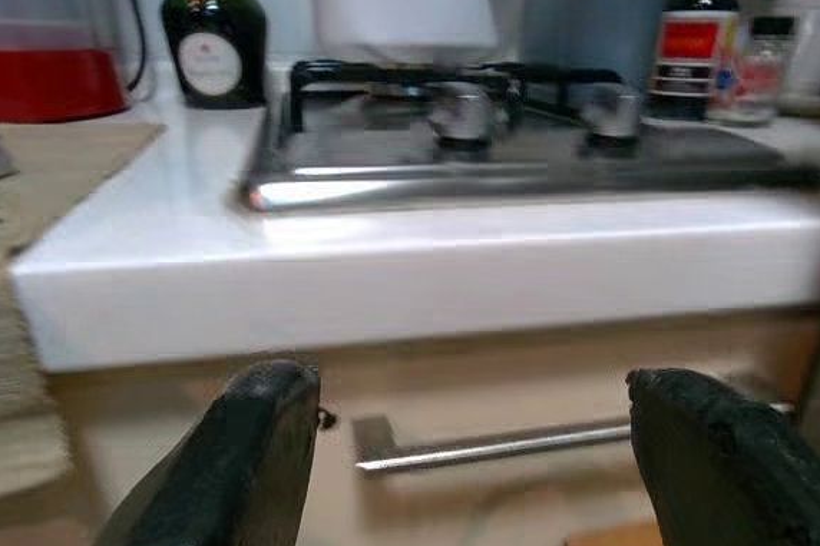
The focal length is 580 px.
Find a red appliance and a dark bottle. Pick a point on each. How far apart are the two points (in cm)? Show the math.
Red appliance: pixel (46, 43), depth ~ 45.7 cm
Dark bottle: pixel (214, 26), depth ~ 53.8 cm
Difference in the image plane ~ 11.5 cm
Depth difference = 53.8 - 45.7 = 8.1 cm
Total distance = sqrt(difference in the image plane**2 + depth difference**2) = sqrt(11.5**2 + 8.1**2) = 14.1 cm
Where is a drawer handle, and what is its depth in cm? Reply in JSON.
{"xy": [380, 456], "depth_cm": 22.7}
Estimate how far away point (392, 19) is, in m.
0.46
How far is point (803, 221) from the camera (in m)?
0.23
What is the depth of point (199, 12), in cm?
53.3
